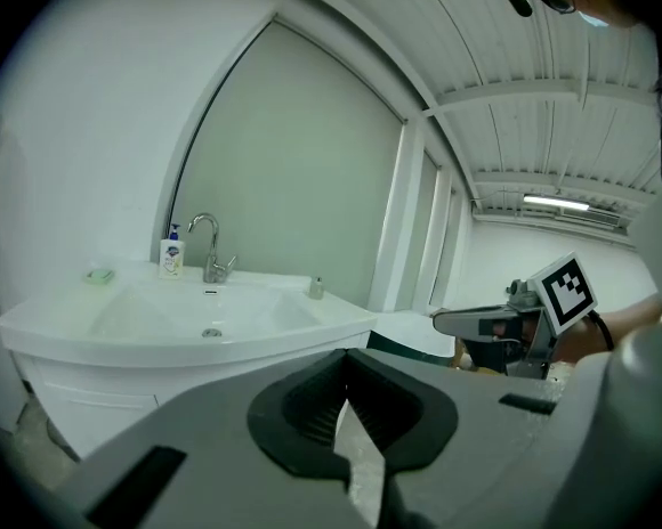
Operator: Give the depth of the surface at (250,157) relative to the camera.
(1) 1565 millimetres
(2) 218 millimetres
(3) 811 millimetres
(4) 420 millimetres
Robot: (3) 811 millimetres
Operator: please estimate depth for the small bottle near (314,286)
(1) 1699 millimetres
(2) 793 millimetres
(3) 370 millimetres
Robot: (2) 793 millimetres
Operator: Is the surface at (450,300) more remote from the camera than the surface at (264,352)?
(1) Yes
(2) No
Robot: (1) Yes
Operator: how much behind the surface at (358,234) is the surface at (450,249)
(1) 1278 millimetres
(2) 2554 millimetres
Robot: (1) 1278 millimetres
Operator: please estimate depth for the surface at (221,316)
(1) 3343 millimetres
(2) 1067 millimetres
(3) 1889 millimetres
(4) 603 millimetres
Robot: (4) 603 millimetres
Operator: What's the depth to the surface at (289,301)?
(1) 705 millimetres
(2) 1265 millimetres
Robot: (1) 705 millimetres
